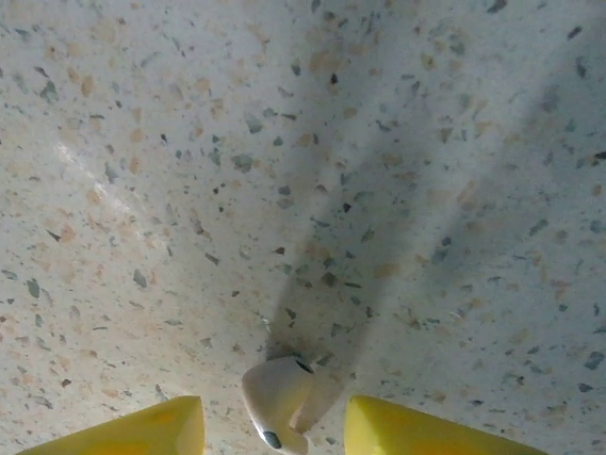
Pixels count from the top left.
Question: Give the up/down error between the gripper's forward axis and the white earbud at 276,388, measured in the wrist camera view.
Answer: 0.3 in up

